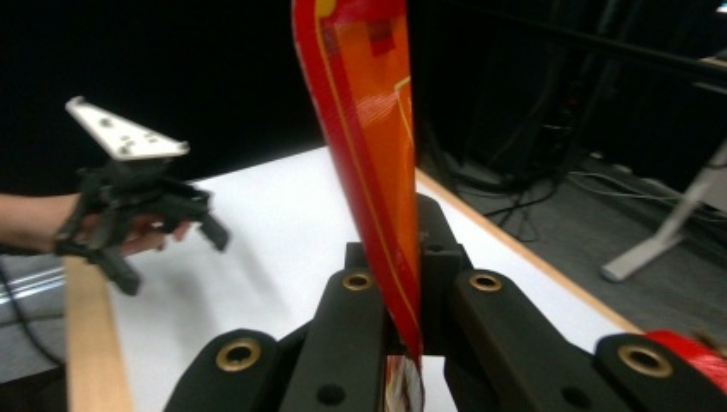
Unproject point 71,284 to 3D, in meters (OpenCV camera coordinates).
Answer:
(-0.375, 0.102, 0.476)

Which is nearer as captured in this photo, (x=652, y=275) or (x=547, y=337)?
(x=547, y=337)

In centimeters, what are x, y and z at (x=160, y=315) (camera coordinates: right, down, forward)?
(-23.5, 12.8, 43.1)

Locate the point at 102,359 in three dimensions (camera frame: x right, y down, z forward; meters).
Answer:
(-0.280, 0.166, 0.397)

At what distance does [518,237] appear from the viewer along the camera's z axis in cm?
154.5

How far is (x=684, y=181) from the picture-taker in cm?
180.5

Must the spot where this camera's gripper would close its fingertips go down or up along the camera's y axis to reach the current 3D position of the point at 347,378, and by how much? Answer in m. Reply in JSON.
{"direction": "down", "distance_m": 0.017}

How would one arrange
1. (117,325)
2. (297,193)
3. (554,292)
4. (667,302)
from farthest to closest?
1. (667,302)
2. (297,193)
3. (554,292)
4. (117,325)

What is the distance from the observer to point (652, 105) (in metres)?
1.80

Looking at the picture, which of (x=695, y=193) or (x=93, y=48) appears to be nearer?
(x=93, y=48)

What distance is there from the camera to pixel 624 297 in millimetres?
1320

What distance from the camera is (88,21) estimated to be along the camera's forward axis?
2.934 ft

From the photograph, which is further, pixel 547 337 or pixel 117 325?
pixel 117 325

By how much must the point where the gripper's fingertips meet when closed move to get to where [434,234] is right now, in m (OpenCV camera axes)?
(0.008, 0.000, -0.027)

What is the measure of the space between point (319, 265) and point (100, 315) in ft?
0.88

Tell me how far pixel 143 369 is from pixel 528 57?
1497 mm

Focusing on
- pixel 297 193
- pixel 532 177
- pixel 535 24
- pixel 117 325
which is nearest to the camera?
pixel 117 325

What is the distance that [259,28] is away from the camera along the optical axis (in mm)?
1124

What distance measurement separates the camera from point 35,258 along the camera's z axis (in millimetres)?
1298

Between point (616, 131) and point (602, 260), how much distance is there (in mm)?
893

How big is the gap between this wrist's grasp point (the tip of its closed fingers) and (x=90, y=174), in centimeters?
34.7

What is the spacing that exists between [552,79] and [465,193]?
0.61m

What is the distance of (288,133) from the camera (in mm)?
1380

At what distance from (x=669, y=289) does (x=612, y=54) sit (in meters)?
0.93

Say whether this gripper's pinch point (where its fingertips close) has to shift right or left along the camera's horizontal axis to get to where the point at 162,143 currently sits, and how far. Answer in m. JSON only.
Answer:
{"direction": "left", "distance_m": 0.194}

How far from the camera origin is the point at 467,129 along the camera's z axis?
160.0 cm

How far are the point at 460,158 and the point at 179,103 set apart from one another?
1162 millimetres
